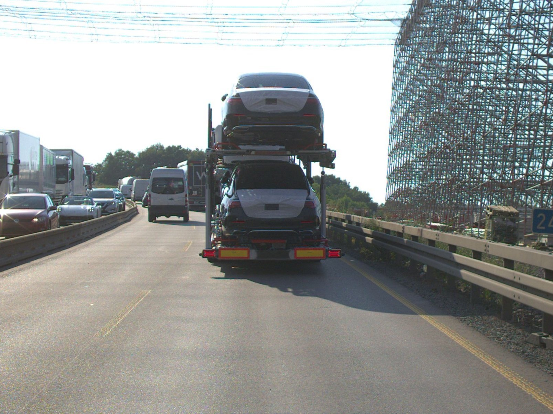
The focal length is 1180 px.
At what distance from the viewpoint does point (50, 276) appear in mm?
20572

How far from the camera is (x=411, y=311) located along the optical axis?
49.9 ft

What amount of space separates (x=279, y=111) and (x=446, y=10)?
5428 centimetres

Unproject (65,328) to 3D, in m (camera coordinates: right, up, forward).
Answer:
(-2.32, -1.33, 13.09)

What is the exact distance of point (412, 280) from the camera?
2060 centimetres

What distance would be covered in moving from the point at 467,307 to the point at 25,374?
752cm

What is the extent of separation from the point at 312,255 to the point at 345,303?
16.2 ft

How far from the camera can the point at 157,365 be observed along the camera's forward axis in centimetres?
1037

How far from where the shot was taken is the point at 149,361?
411 inches

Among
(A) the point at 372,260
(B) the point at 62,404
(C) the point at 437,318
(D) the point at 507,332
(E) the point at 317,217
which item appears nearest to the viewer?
(B) the point at 62,404

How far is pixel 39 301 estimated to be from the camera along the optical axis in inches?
629

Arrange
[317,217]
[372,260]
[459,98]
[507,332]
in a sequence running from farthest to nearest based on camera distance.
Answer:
[459,98], [372,260], [317,217], [507,332]

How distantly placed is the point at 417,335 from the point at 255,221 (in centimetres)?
821

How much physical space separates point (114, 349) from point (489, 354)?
3.56 metres

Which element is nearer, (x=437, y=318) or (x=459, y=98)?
(x=437, y=318)

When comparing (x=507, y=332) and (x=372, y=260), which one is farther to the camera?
(x=372, y=260)

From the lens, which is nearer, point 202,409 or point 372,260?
point 202,409

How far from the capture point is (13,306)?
50.5ft

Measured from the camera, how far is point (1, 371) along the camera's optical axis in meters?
9.88

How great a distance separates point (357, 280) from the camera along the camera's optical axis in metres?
20.7

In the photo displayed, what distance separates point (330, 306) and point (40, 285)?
206 inches

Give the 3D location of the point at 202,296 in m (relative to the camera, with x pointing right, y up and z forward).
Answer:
(-1.07, -1.28, 17.07)

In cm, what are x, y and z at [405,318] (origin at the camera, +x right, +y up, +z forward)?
(156, -134, 1428)
